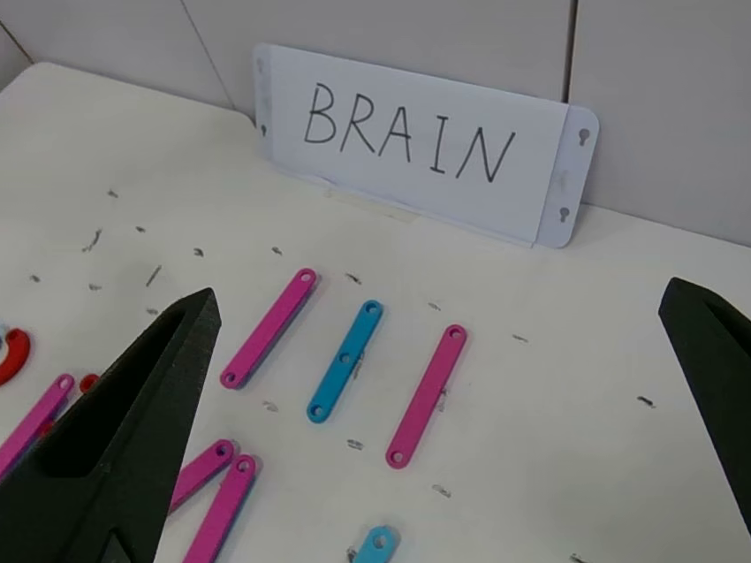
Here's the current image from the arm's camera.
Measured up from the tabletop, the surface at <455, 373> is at 0.00 meters.
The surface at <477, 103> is 0.10 meters above the tabletop.
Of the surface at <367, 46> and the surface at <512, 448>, the surface at <512, 448> is lower.
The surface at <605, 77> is 0.13 meters above the tabletop.
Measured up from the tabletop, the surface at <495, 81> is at 0.11 meters.
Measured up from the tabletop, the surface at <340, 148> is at 0.04 meters.
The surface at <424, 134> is 0.07 meters above the tabletop.
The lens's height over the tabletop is 0.43 meters.
